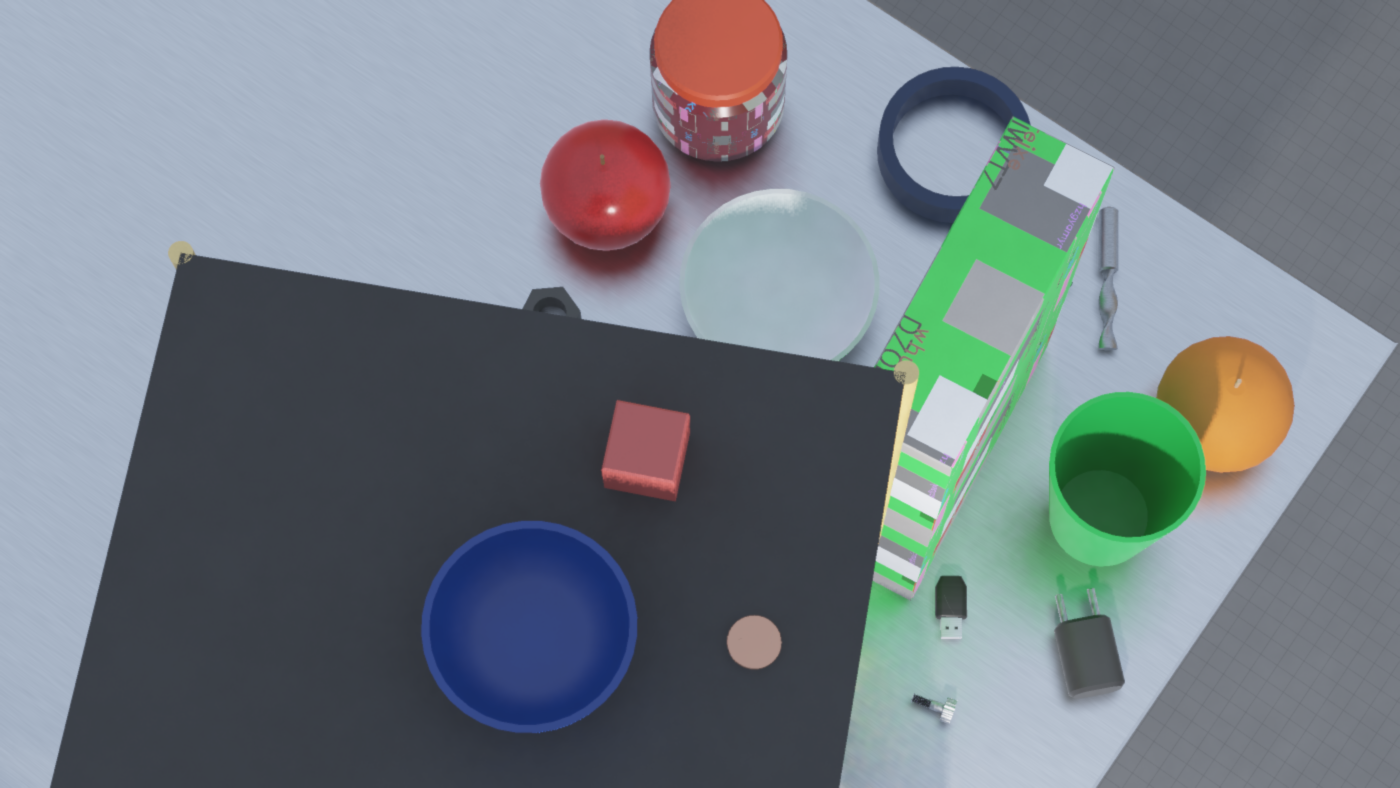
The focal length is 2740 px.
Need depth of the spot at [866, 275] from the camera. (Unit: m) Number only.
1.63
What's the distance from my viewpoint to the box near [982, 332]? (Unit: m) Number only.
1.34
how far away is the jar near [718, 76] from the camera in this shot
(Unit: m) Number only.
1.59
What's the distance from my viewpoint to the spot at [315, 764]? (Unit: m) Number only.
1.06
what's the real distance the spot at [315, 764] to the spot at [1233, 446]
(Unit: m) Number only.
0.69
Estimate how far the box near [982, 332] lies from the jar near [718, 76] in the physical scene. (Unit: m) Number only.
0.32
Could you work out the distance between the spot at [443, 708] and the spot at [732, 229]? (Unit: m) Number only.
0.64
